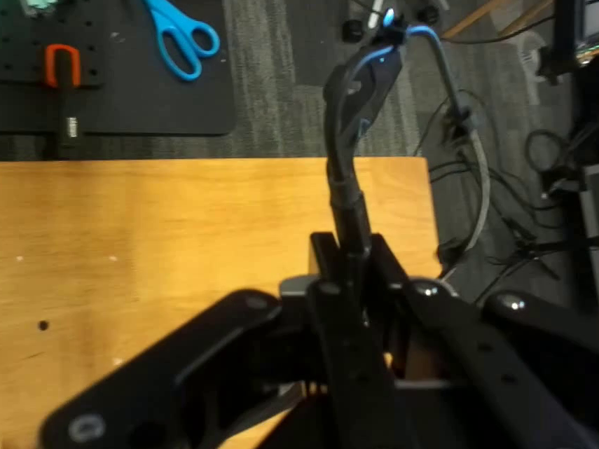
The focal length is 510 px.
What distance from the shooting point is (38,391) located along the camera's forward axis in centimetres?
44.4

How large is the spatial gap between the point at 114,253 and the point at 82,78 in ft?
0.590

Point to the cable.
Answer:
[337,121]

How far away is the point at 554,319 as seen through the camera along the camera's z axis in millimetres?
119

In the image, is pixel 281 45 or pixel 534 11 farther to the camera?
pixel 534 11

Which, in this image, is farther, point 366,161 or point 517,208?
point 517,208

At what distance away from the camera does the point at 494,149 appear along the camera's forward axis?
213.2 cm

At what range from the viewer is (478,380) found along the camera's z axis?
9.1cm

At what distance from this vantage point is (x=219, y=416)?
0.108 metres

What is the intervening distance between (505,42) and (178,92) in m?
2.092

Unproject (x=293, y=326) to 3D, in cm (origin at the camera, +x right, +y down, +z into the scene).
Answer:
(-0.1, 2.4, 12.2)

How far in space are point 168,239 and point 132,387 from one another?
453 millimetres

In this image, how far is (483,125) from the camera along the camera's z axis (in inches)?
83.34

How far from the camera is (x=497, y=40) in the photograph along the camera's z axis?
2182mm

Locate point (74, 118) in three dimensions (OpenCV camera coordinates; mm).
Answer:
(-222, -106, 494)

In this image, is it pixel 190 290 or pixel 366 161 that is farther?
pixel 366 161

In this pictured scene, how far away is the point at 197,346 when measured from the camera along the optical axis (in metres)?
0.102

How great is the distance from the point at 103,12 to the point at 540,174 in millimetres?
2124
